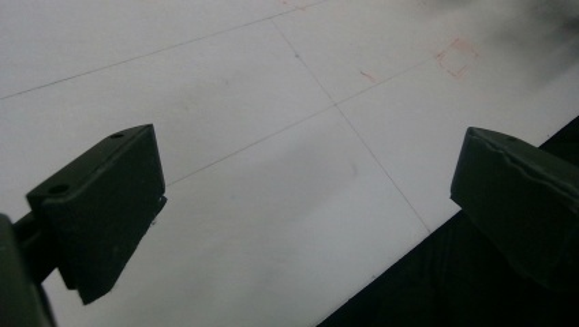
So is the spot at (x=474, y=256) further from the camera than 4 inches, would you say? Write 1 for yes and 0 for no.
1
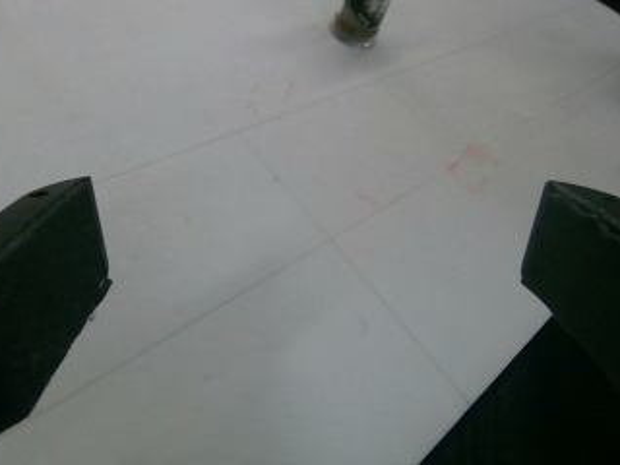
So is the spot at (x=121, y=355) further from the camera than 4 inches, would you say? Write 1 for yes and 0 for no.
1
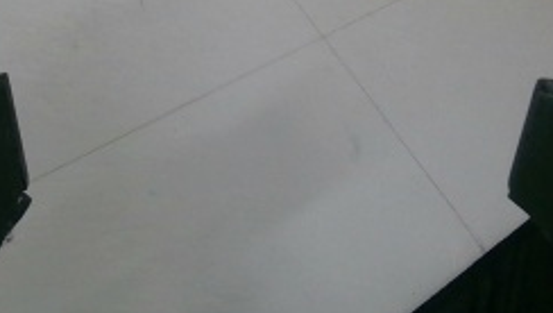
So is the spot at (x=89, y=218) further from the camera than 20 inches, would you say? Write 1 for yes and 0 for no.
0
